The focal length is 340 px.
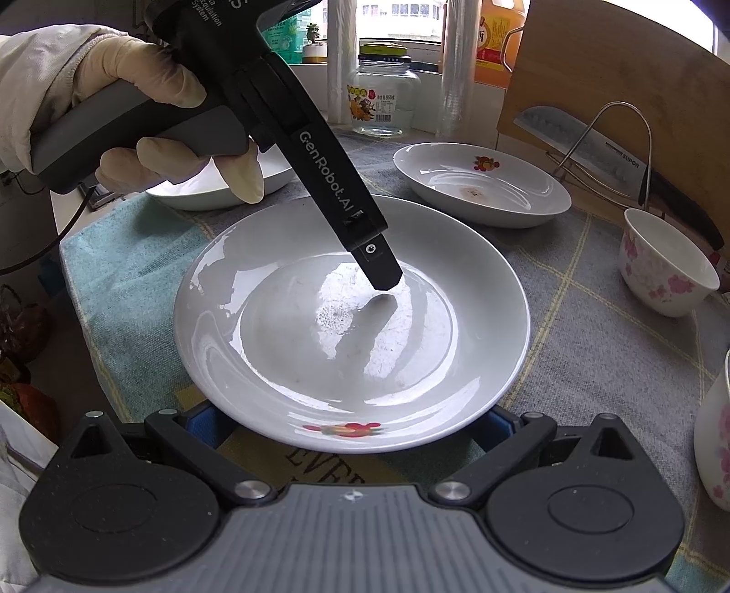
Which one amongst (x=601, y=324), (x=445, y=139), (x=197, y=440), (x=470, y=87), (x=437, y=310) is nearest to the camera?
(x=197, y=440)

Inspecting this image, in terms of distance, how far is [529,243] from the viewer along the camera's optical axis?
25.8 centimetres

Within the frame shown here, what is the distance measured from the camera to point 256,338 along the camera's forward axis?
15.6 cm

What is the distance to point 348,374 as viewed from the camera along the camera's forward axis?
14.5 centimetres

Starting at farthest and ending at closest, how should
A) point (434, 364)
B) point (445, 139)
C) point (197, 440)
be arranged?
point (445, 139) → point (434, 364) → point (197, 440)

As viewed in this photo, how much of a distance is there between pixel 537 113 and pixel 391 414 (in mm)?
390

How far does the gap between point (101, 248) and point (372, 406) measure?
295 millimetres

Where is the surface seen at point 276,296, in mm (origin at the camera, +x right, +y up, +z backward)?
(-39, 9, -176)

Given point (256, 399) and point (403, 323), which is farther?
point (403, 323)

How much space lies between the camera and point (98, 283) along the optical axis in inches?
8.54

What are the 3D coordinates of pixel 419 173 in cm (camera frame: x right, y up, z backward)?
(7.1, 14.6, -32.7)

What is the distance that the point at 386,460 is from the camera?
0.135 meters

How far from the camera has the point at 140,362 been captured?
163 mm

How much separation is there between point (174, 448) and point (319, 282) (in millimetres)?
128

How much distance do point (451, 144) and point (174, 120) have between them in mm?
322

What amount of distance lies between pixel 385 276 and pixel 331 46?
0.516 m

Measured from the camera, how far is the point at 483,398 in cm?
10.9

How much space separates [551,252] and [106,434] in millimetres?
308

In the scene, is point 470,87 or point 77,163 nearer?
point 77,163

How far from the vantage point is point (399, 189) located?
0.321 m

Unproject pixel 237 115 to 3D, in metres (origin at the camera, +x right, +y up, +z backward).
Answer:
(-0.054, 0.094, -0.134)

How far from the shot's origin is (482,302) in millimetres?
161

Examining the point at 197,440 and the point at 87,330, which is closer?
the point at 197,440
